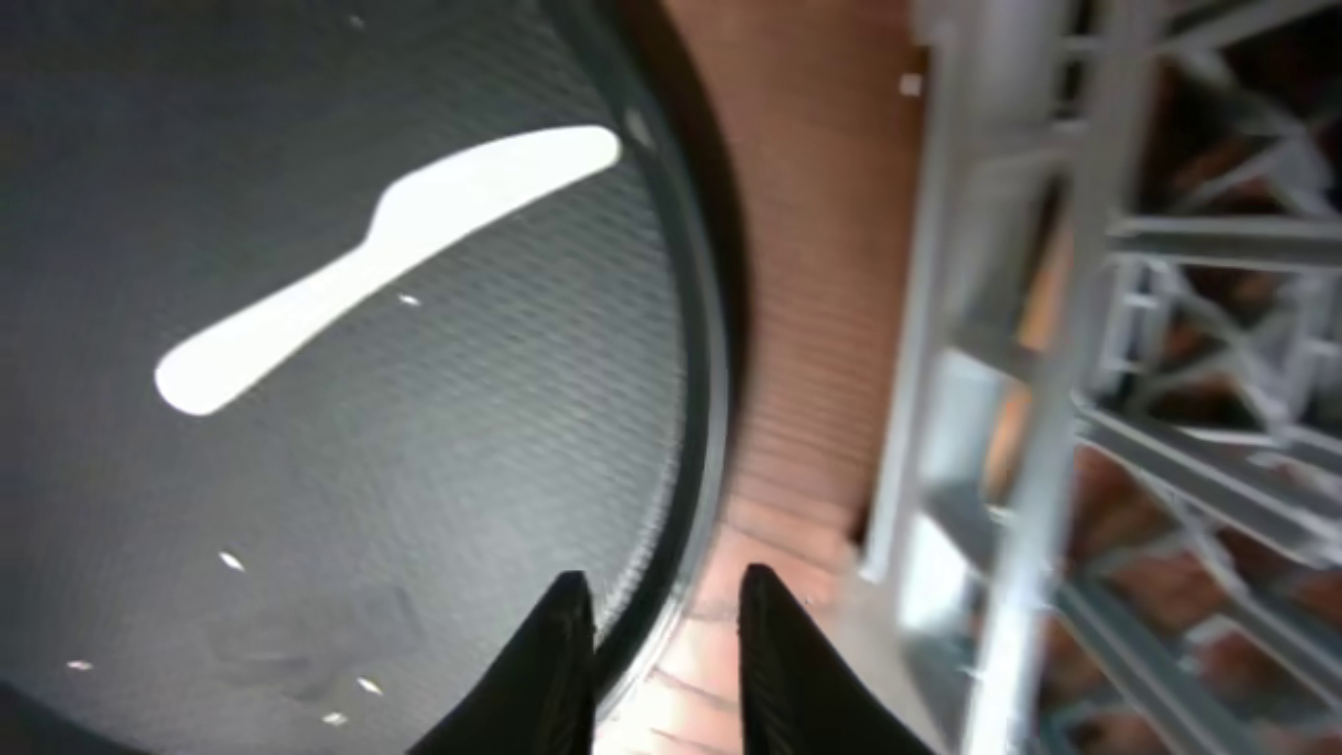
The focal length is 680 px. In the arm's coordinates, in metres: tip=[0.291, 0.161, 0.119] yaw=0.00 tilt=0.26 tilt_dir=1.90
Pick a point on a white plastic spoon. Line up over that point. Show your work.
White plastic spoon: pixel (378, 265)
Where the gripper would land: (700, 416)
Offset right in the image: about -0.103 m
Offset up in the image: about 0.046 m
Image right, in the arm's axes = (cos(yaw), sin(yaw)) = (cos(0.00), sin(0.00)) = (1.000, 0.000)
Image up, in the arm's axes = (-sin(yaw), cos(yaw)) = (0.000, 1.000)
Move = offset right * image right + offset up * image up = -0.103 * (1.000, 0.000) + 0.046 * (0.000, 1.000) = (-0.103, 0.046) m
New position = tip + move = (0.291, 0.161) + (-0.103, 0.046) = (0.188, 0.207) m
Distance to move = sqrt((-0.103)^2 + 0.046^2) = 0.113 m
Lined up already (within 0.02 m)? 0.113 >= 0.02, so no
